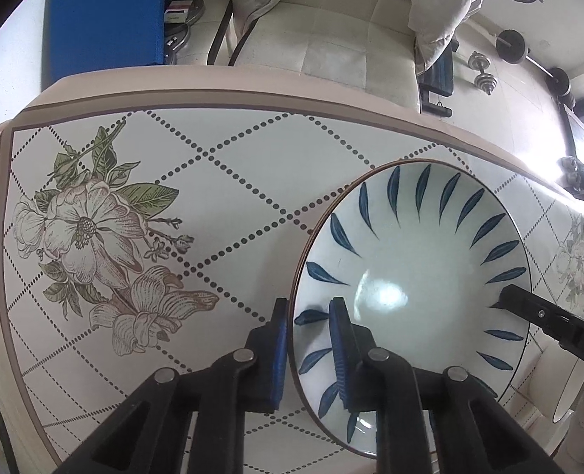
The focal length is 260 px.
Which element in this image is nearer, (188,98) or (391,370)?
(391,370)

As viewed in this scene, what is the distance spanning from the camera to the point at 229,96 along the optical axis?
14.2 centimetres

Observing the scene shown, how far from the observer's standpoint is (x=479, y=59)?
88.7 centimetres

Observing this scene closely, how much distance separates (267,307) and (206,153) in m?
0.09

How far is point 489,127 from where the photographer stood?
0.97 meters

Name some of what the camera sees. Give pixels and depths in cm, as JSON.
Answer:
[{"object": "blue-leaf plate", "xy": [416, 288], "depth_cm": 14.4}]

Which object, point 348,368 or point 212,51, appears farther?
point 212,51

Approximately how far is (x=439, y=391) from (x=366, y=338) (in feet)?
0.11

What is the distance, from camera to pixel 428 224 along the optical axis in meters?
0.14

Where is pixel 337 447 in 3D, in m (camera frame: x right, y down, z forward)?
(0.031, 0.156, 0.143)

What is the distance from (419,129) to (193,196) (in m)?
0.16

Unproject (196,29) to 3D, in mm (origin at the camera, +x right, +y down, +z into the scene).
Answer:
(-229, -477, 428)

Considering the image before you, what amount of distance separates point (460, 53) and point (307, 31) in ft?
3.98

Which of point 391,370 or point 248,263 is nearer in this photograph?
point 391,370

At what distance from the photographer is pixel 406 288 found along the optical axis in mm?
143

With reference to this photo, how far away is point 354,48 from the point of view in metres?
0.46

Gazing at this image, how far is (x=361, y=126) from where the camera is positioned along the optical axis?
0.15 m

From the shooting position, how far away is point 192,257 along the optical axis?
13.7 centimetres
